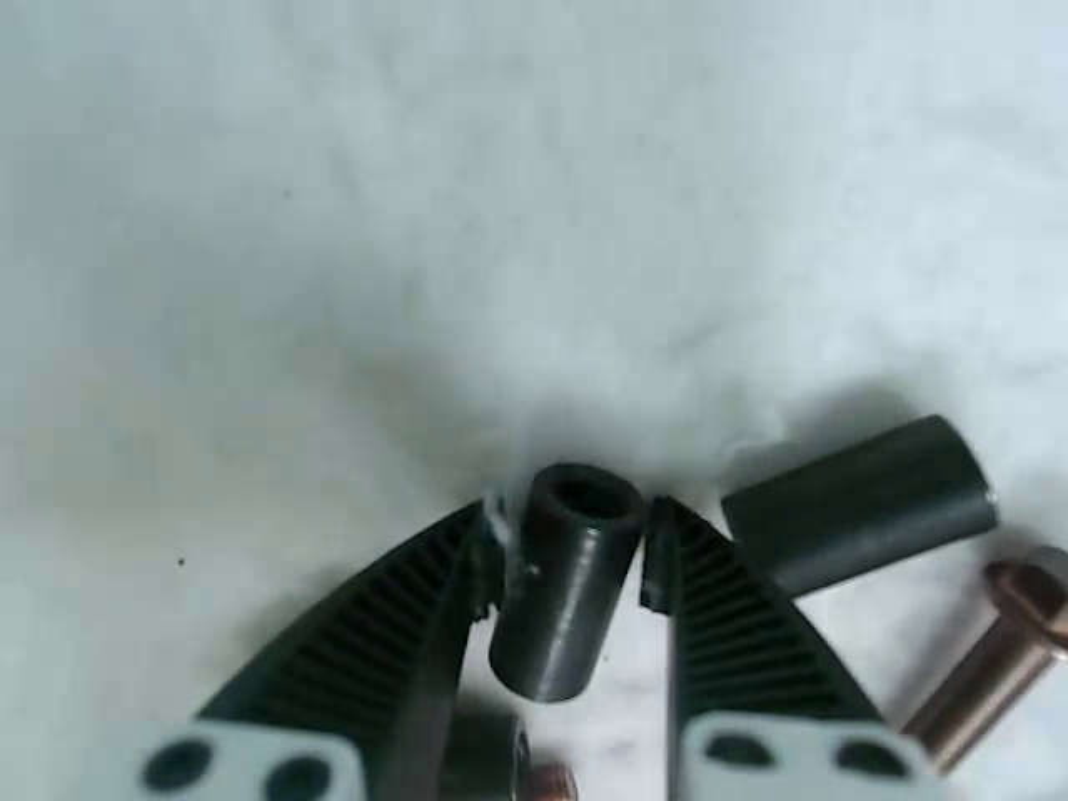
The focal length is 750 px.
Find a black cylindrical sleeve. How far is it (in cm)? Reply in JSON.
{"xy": [566, 584], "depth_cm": 11.3}
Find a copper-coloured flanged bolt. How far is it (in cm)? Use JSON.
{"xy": [985, 659], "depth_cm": 12.1}
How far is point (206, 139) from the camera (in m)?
0.10
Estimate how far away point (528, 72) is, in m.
0.10
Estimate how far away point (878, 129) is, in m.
0.10
